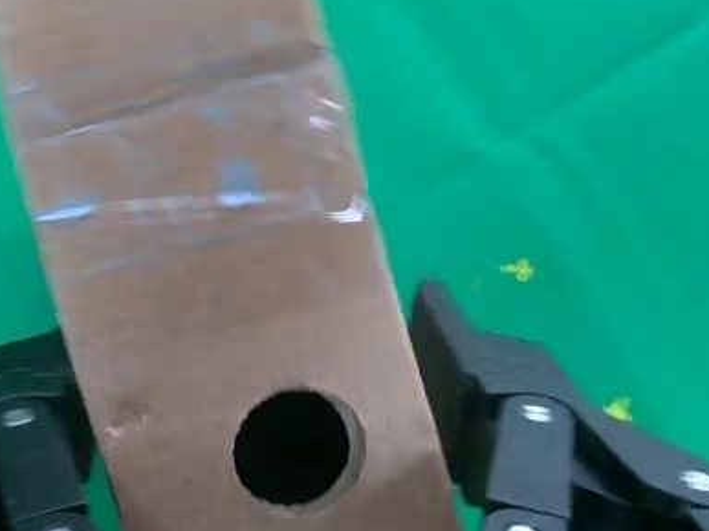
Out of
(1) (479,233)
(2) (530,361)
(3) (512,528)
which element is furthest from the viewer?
(1) (479,233)

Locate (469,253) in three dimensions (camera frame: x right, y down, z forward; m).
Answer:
(0.051, -0.005, 0.388)

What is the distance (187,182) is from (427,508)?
0.206 ft

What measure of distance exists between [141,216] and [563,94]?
0.312 meters

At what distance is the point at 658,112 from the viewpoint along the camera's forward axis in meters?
0.407

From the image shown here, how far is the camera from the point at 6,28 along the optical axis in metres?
0.118

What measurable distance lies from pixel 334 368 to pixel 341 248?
1.9 centimetres

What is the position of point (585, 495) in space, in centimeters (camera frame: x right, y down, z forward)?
(3.1, 3.2, 11.6)

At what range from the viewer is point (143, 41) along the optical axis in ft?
0.396

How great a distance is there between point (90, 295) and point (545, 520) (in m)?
0.071

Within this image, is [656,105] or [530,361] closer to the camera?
[530,361]

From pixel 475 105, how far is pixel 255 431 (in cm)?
28.8

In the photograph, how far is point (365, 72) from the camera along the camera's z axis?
37.4cm

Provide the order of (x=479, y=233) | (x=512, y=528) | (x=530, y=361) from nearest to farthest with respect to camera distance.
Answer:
(x=512, y=528) → (x=530, y=361) → (x=479, y=233)

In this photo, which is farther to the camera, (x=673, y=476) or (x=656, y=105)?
(x=656, y=105)

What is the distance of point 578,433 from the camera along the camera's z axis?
4.92 inches

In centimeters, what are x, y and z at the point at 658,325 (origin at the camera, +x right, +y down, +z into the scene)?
(14.2, 2.9, 41.1)

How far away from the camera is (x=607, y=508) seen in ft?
0.376

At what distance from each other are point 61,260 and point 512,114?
30.4 centimetres

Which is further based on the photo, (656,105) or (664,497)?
(656,105)

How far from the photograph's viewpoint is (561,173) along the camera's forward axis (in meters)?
0.397

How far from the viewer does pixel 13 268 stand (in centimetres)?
33.9

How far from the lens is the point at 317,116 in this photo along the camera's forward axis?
0.410 feet
